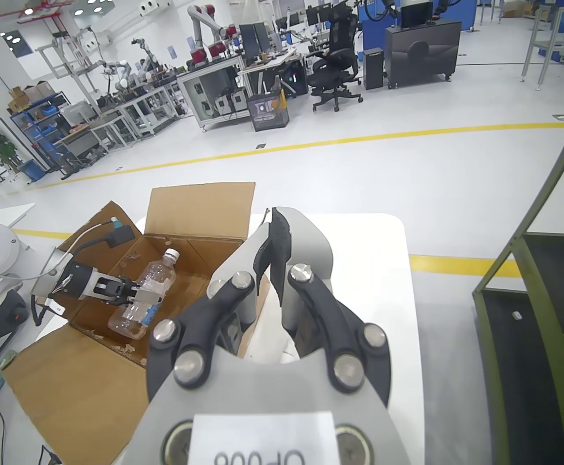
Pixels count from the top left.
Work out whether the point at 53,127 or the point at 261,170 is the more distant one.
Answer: the point at 53,127
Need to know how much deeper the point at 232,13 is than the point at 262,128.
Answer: 1.66 m
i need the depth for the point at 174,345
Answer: 0.07 m
